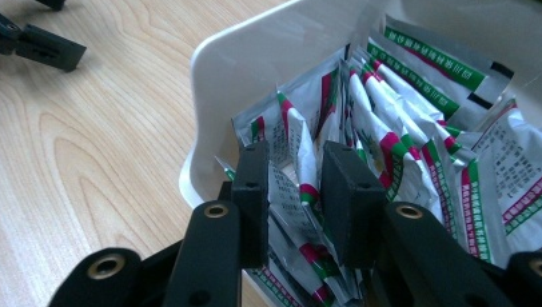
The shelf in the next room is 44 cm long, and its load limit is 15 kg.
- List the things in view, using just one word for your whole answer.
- Packets
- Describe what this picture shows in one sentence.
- A black gripper reaches into a white plastic container full of small white, green and pink packets on a light wood-grain surface.
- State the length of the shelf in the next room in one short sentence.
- The shelf in the next room is 44 cm long.
- nearer the camera? the point at x=463, y=127 or the point at x=338, y=295
- The point at x=338, y=295
- How far away does the tray seen at x=251, y=74 sit from the point where this was shot? A rough figure will do. Don't use digits.
- Five inches
- How far away from the viewer does the point at x=323, y=27 sit? A rough figure will do. Don't use digits.
- Five inches
